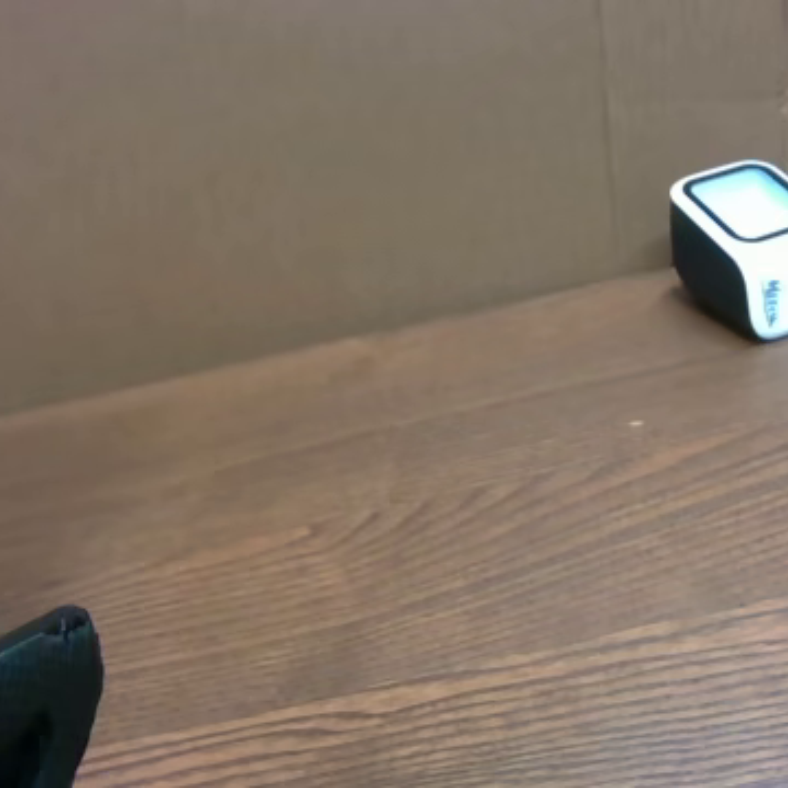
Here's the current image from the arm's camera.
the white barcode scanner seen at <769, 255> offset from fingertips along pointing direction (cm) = 37.9
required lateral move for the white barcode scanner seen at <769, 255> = right
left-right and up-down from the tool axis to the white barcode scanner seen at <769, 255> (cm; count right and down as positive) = 19.6, 4.7
